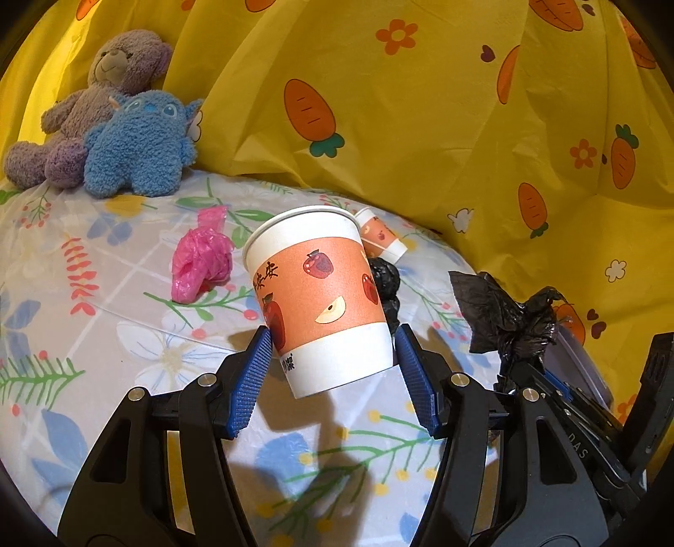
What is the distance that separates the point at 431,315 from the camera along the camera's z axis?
1.056ft

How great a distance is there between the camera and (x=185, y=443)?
4.5 centimetres

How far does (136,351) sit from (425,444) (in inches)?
9.67

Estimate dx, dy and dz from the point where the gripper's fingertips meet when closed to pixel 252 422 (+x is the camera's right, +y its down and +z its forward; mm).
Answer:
(-55, 71, 16)

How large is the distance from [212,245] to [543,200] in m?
0.691

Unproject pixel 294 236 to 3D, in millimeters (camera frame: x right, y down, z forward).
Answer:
(-17, -13, 107)

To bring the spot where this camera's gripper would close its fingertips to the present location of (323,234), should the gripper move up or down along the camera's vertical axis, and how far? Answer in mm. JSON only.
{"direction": "up", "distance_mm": 49}

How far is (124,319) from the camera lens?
6.20 inches

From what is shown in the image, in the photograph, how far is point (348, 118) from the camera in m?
0.413

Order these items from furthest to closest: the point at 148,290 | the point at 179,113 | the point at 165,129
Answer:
the point at 179,113 > the point at 165,129 > the point at 148,290

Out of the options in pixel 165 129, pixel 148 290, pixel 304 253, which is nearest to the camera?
pixel 304 253

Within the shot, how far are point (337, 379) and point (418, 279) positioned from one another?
30.7cm

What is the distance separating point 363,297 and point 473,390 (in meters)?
0.059

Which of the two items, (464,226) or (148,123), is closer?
(148,123)

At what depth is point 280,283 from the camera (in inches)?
4.15

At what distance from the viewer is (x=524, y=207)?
0.487 meters

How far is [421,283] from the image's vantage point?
367 millimetres

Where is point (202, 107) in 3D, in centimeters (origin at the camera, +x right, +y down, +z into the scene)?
(-20.9, -25.5, 31.1)

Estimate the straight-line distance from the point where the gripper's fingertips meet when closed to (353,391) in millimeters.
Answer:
95

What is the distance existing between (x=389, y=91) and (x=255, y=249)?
0.404 metres

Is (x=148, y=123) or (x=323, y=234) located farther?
(x=148, y=123)

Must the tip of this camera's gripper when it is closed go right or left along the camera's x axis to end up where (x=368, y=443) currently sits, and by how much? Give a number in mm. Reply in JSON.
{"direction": "right", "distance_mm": 27}

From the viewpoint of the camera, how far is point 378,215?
18.65 inches

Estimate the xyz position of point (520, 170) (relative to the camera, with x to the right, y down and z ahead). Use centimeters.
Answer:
(43.2, -22.6, 44.6)

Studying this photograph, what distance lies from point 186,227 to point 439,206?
419 millimetres

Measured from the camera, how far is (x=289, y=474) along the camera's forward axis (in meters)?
0.123

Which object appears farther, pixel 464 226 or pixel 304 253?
pixel 464 226
